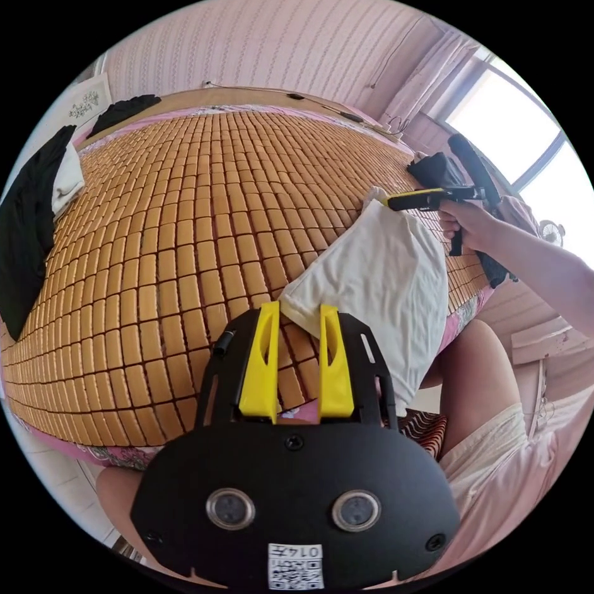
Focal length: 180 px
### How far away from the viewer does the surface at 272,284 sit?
8 inches

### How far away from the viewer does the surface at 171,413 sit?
5 inches

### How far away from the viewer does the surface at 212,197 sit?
9 inches

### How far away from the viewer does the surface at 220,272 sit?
8 inches

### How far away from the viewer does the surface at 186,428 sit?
5 inches

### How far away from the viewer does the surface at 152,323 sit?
6 inches

